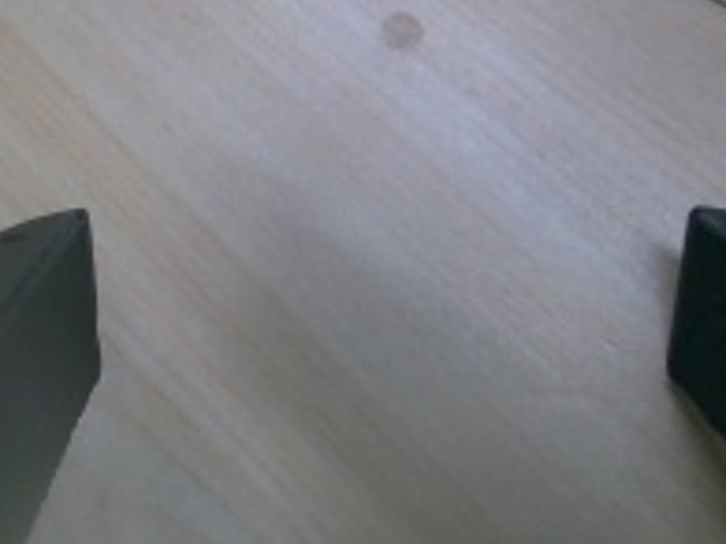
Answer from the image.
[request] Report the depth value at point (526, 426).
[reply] approx. 10.9 centimeters
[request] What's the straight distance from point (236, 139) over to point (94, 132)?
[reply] approx. 2.5 centimeters
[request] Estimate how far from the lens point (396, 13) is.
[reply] approx. 12.4 centimeters
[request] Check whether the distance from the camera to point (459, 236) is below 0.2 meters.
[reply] yes
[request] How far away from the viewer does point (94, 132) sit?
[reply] approx. 13.0 centimeters
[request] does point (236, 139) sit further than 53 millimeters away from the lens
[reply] yes
